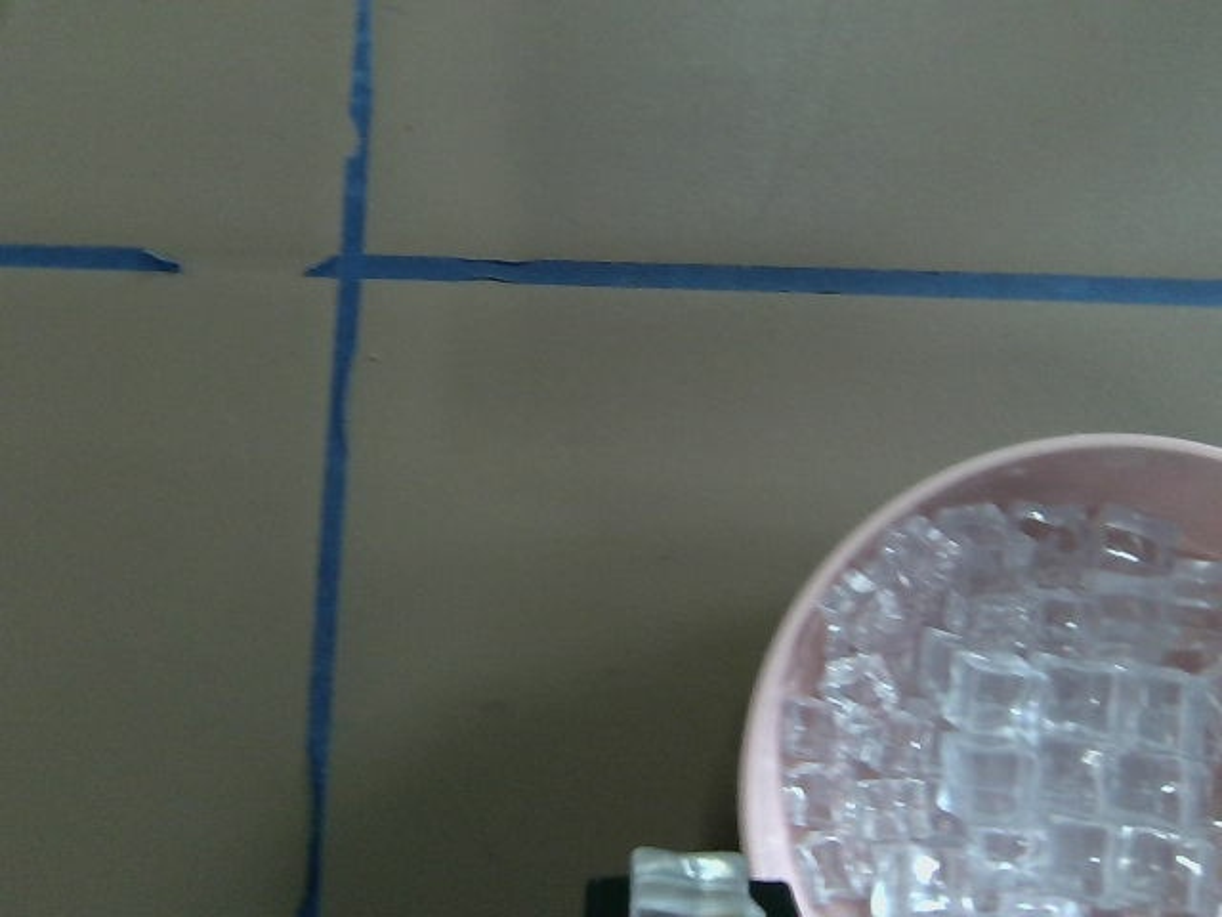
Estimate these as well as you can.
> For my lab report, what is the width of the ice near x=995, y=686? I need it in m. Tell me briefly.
That'd be about 0.03 meters.
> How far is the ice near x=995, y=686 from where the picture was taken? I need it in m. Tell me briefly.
I'd estimate 0.29 meters.
